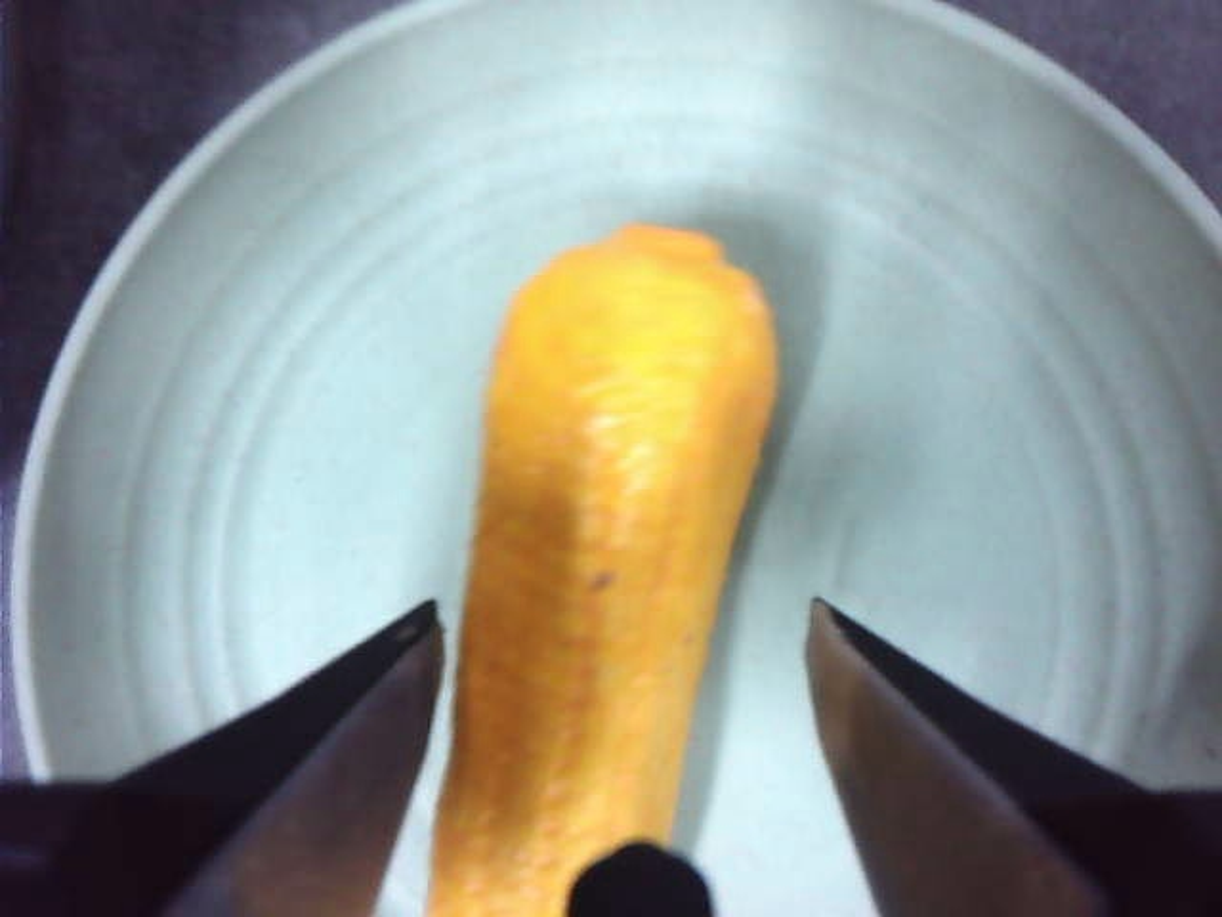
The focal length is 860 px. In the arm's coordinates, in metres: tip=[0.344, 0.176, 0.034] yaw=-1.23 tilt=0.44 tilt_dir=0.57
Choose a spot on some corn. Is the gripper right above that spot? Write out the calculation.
Corn: at (613, 574)
Going straight down, the gripper lands at: (625, 622)
Error right in the picture ~ 0.000 m
Error up in the picture ~ 0.009 m
Picture right, in the arm's axes = (cos(yaw), sin(yaw)) = (cos(-1.23), sin(-1.23)) = (0.334, -0.942)
Picture up, in the arm's axes = (-sin(yaw), cos(yaw)) = (0.942, 0.334)
Move = error right * picture right + error up * picture up = 0.000 * (0.334, -0.942) + 0.009 * (0.942, 0.334) = (0.008, 0.003) m
Target = tip + move = (0.344, 0.176) + (0.008, 0.003) = (0.352, 0.179) m
Distance to move = sqrt(0.008**2 + 0.003**2) = 0.009 m
Lined up (within 0.02 m)? 0.009 < 0.02, so yes
